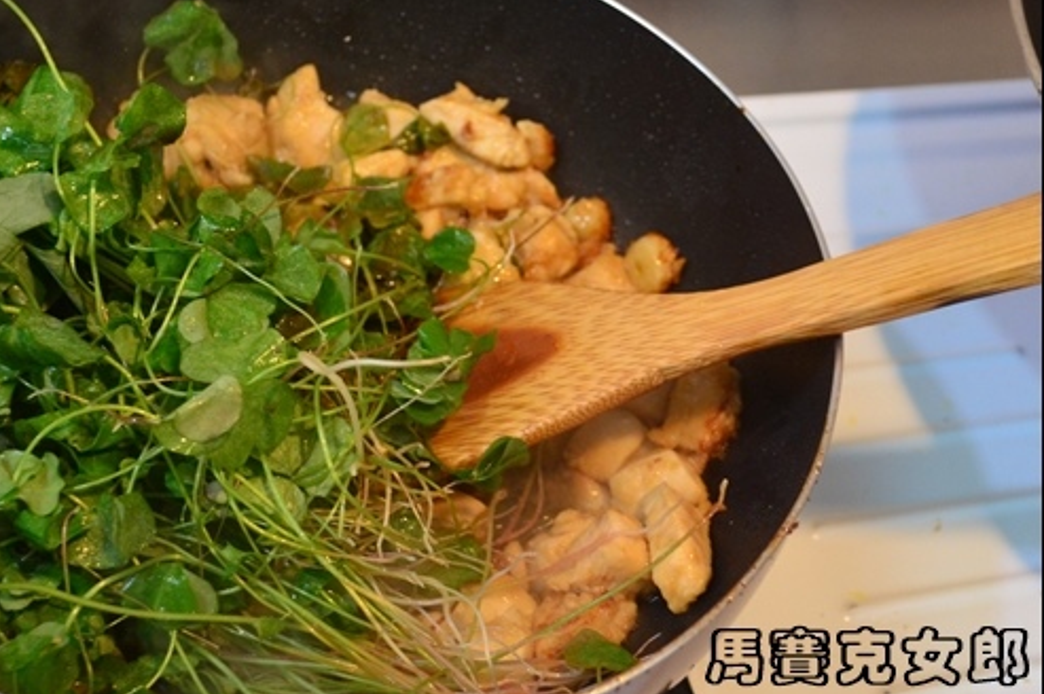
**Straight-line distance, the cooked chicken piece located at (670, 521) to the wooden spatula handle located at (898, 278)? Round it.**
Approx. 9 cm.

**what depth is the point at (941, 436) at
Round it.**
Approx. 59 cm.

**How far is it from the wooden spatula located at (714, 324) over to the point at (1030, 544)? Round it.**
Approx. 15 cm.

